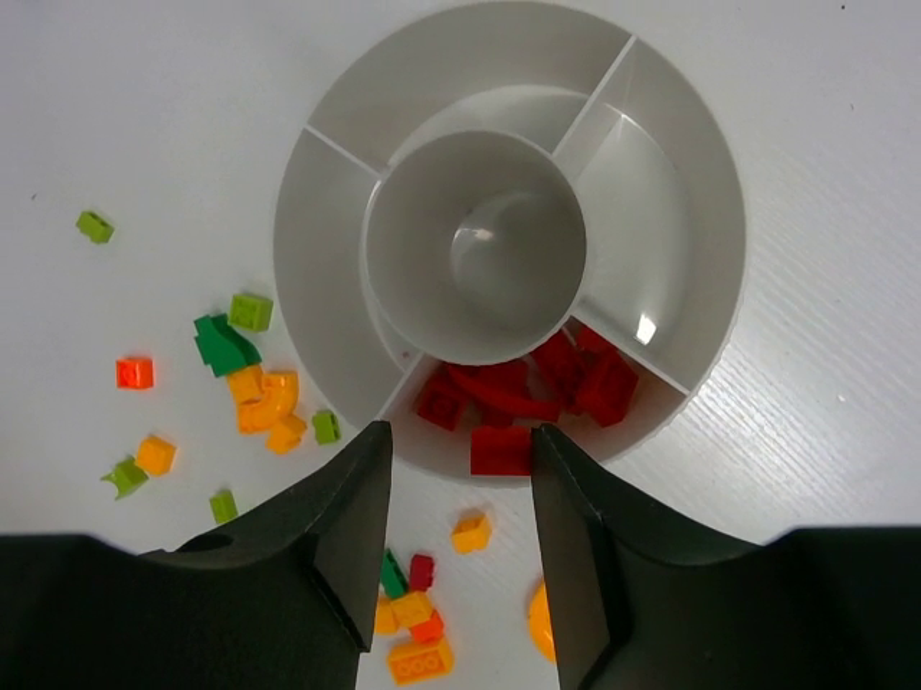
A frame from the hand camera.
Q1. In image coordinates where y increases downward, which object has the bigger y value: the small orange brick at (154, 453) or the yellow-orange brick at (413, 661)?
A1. the yellow-orange brick

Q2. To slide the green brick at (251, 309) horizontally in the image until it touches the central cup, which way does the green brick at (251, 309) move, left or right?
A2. right

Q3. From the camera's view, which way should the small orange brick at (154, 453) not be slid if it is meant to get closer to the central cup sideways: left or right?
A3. left

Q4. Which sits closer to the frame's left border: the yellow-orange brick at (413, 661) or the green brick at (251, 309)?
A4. the green brick

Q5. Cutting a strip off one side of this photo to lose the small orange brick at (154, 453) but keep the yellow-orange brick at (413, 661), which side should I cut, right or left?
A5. left

